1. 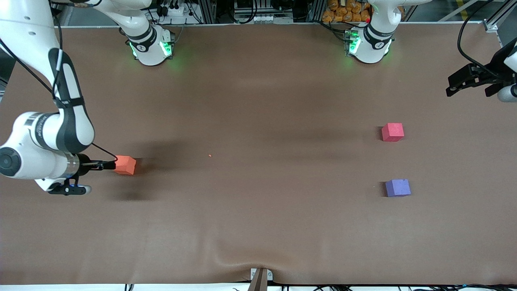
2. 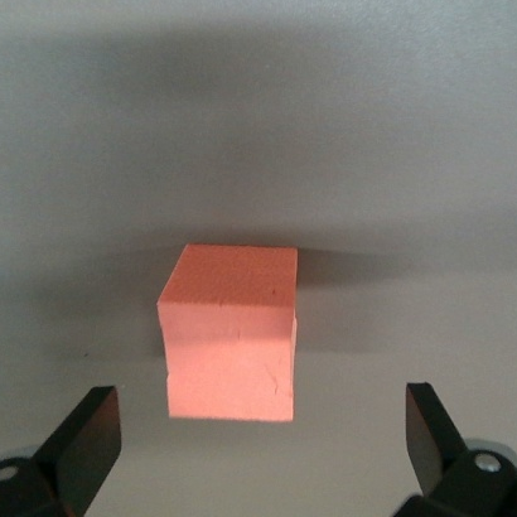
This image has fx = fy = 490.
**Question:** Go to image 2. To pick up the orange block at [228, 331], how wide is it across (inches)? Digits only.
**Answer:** 2.4

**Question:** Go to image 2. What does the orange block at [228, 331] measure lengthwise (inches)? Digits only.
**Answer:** 3.4

